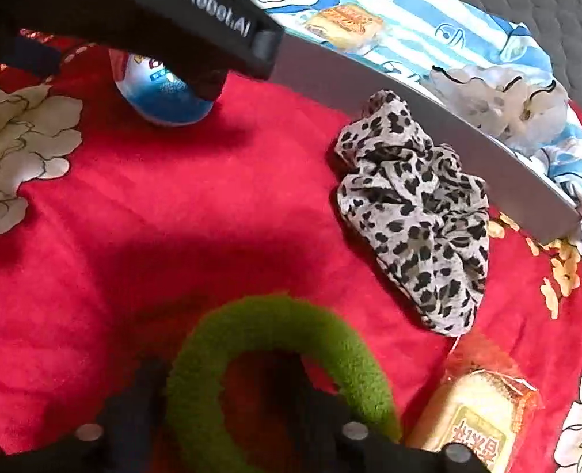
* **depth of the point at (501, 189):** 189 mm.
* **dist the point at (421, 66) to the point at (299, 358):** 257 mm.
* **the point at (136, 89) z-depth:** 147 mm.
